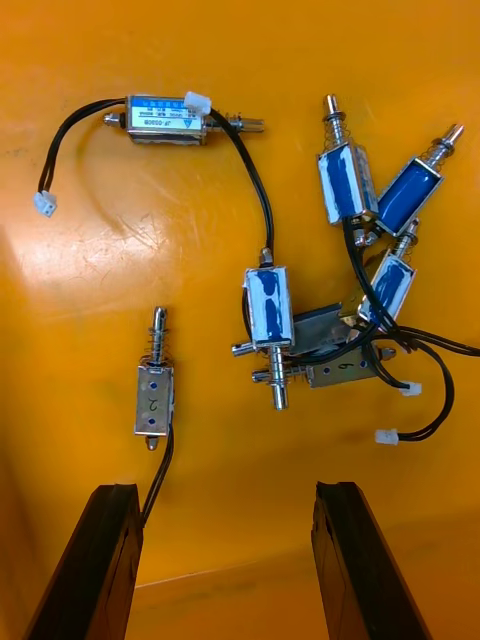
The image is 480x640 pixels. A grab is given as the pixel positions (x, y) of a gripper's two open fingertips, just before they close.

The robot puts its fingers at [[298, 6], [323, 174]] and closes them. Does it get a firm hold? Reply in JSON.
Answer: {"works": false, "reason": "misses"}

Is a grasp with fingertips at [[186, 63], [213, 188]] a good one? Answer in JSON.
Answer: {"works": true}

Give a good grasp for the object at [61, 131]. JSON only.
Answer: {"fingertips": [[141, 65], [163, 176]]}

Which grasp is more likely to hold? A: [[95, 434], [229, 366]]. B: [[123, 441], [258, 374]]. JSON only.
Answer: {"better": "A", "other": "blocked"}

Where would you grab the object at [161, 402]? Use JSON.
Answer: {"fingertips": [[116, 365], [201, 370]]}

